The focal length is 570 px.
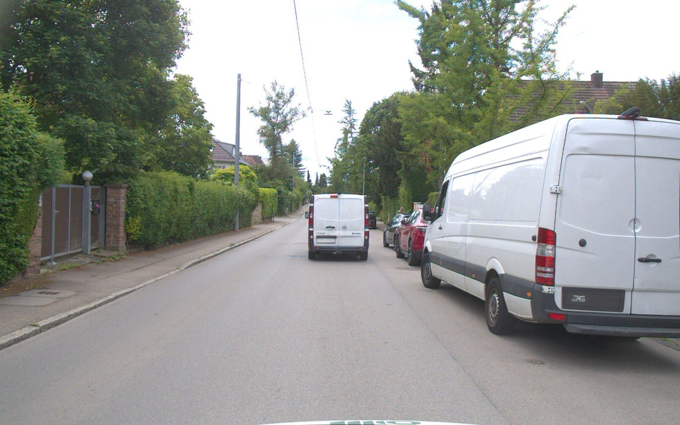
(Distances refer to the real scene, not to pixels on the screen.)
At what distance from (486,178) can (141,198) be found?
11.0 metres

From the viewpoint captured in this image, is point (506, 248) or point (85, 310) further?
point (85, 310)

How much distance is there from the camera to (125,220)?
1595 cm

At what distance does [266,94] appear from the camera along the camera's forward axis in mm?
77076

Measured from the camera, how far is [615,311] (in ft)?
17.5

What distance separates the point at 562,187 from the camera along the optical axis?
6.04 meters

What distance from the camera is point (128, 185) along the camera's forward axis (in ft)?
52.0

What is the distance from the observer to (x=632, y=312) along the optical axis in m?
6.02

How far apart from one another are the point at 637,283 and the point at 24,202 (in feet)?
30.8

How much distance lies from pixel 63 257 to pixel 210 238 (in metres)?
11.9

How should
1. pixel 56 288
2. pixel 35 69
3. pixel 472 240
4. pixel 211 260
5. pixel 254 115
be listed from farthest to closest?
pixel 254 115
pixel 211 260
pixel 35 69
pixel 56 288
pixel 472 240

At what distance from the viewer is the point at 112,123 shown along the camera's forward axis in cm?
1449

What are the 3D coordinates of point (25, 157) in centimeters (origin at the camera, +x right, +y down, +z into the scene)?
(-544, -84, 972)

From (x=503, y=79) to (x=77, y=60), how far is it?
17657 millimetres

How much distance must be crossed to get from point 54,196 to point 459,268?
358 inches

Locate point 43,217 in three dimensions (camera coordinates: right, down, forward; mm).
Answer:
(-6495, 176, 12291)

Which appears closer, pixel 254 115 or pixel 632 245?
pixel 632 245

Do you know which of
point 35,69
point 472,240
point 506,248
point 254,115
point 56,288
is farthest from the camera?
point 254,115

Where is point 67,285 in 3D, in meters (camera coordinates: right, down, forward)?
(-5.21, 1.37, 10.70)

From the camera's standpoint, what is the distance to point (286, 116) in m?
76.3

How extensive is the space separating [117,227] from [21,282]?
5.14 m

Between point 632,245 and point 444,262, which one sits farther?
point 444,262

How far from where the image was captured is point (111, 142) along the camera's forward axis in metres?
14.8
